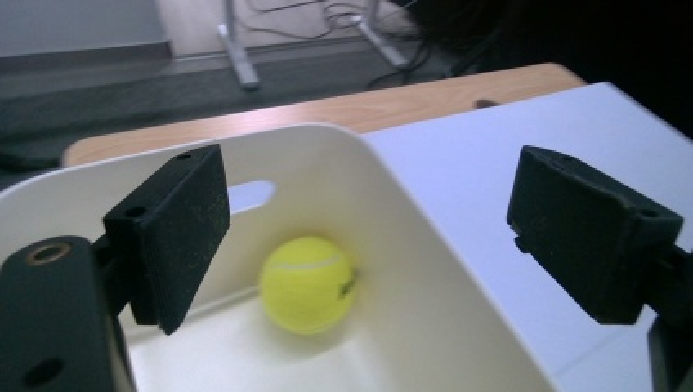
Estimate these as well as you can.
The yellow-green tennis ball at column 306, row 276 is at a depth of 22.7 centimeters.
The breadth of the yellow-green tennis ball at column 306, row 276 is about 6.2 centimeters.
